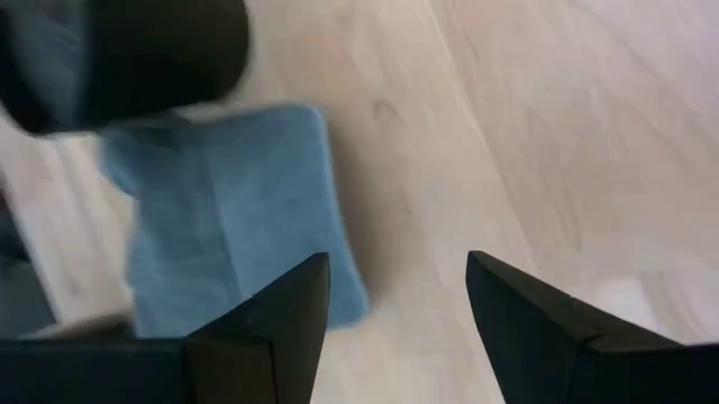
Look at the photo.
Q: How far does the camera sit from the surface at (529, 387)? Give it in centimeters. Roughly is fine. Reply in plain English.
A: The z-distance from the camera to the surface at (529, 387) is 7 centimeters.
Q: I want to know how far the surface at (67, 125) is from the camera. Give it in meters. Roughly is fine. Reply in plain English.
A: From the viewpoint of this photo, the surface at (67, 125) is 0.16 meters away.
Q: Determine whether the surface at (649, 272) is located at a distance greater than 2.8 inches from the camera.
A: yes
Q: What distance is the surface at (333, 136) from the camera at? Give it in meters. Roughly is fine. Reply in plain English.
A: From where the picture was taken, the surface at (333, 136) is about 0.20 meters away.
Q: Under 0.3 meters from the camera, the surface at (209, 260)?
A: yes
